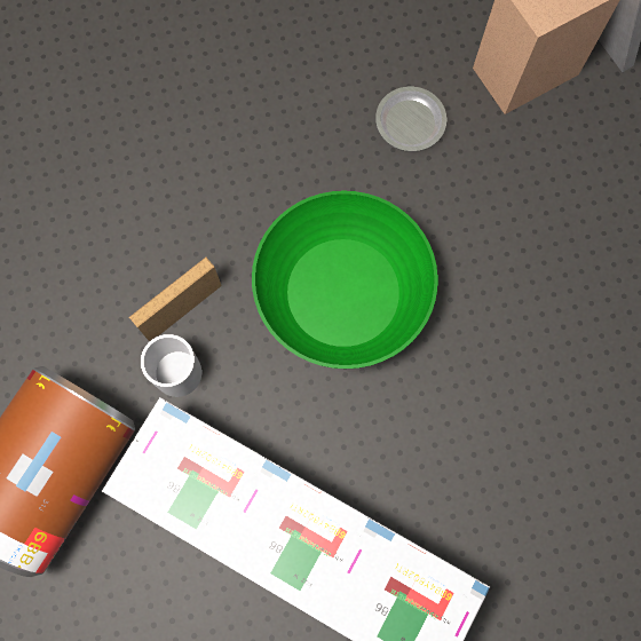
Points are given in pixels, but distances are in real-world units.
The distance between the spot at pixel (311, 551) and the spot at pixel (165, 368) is 7 in.
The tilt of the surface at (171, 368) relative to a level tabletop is 0°.
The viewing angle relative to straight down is 14°.
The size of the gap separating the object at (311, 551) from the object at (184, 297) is 2 in.
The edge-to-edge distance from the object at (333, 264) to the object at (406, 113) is 2 in.
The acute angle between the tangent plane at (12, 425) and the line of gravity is 59°.
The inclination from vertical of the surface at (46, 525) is 36°.
